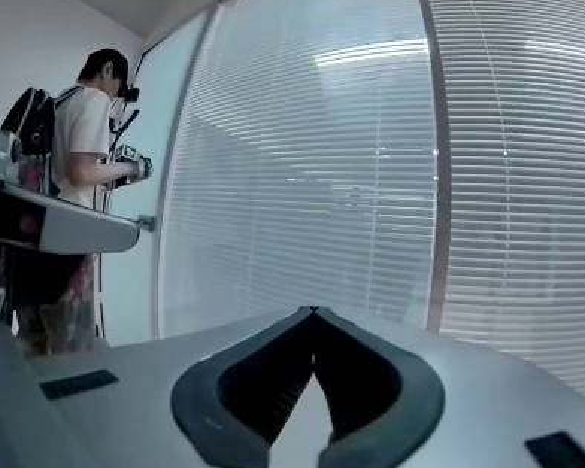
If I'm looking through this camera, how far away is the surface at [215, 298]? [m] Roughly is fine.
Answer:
0.77 m
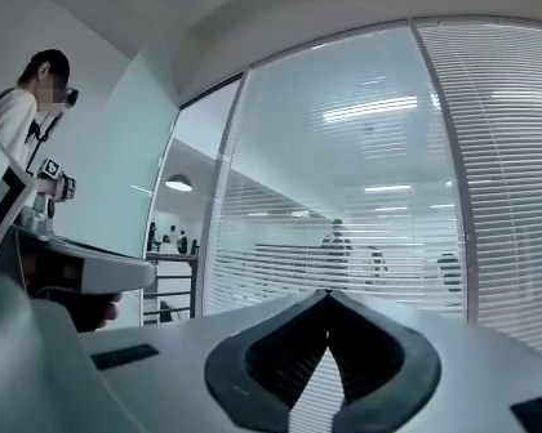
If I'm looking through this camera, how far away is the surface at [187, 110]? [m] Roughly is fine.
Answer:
1.38 m
